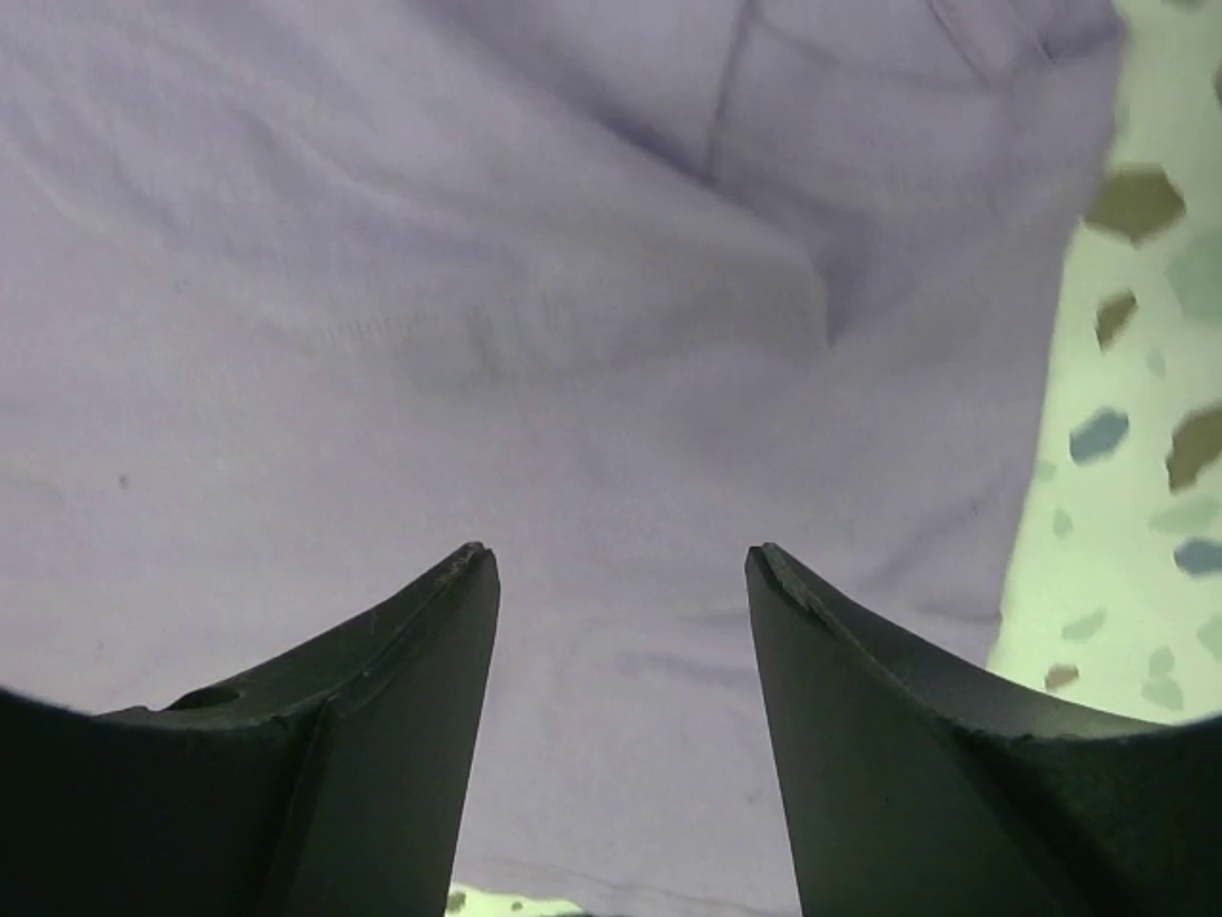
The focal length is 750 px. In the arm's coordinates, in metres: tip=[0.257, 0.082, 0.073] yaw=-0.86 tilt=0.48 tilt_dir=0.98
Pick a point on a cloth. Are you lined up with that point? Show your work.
Cloth: pixel (621, 295)
Where the gripper would land: (653, 442)
Gap right in the image ~ -0.009 m
Gap up in the image ~ 0.040 m
Image right, in the arm's axes = (cos(yaw), sin(yaw)) = (cos(-0.86), sin(-0.86)) = (0.652, -0.758)
Image up, in the arm's axes = (-sin(yaw), cos(yaw)) = (0.758, 0.652)
Move = gap right * image right + gap up * image up = -0.009 * (0.652, -0.758) + 0.040 * (0.758, 0.652) = (0.024, 0.033) m
New position = tip + move = (0.257, 0.082) + (0.024, 0.033) = (0.281, 0.115) m
Length of the move = sqrt(0.024**2 + 0.033**2) = 0.041 m
Lined up (within 0.02 m)? 0.041 >= 0.02, so no
